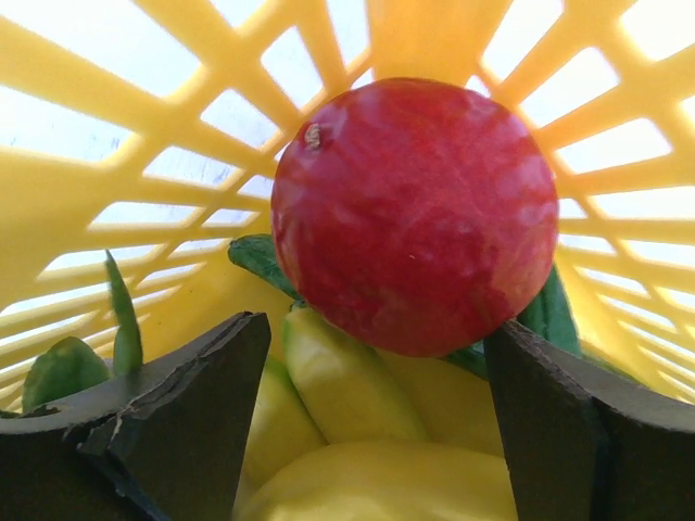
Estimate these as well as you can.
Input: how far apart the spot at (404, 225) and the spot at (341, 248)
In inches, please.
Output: 0.7
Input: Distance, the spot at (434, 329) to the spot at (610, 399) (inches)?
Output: 2.0
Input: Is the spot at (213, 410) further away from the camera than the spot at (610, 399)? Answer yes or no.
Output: Yes.
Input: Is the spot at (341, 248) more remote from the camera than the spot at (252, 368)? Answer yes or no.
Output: No.
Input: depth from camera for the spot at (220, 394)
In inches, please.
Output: 4.4
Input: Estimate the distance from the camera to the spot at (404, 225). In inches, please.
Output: 4.3
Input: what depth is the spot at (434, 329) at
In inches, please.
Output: 4.8
